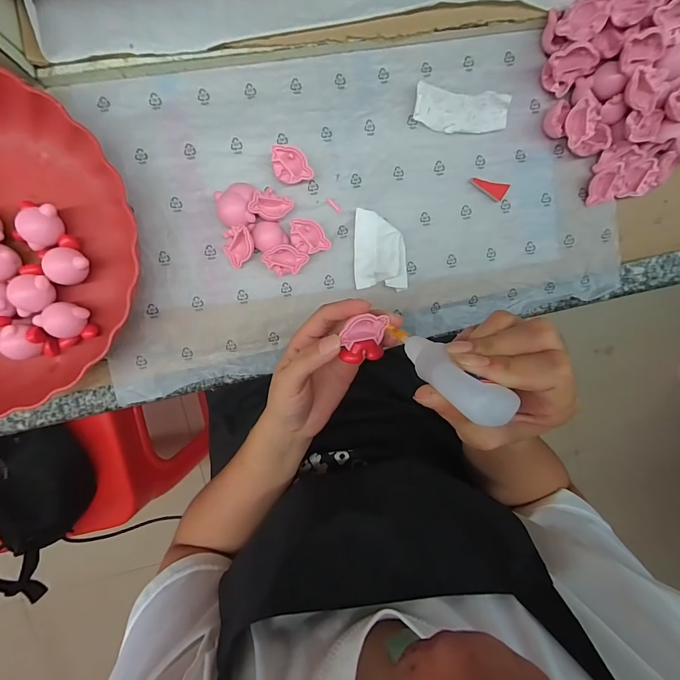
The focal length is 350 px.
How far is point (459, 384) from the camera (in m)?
0.175
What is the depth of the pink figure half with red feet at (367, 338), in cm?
23.8
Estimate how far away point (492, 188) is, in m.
0.313
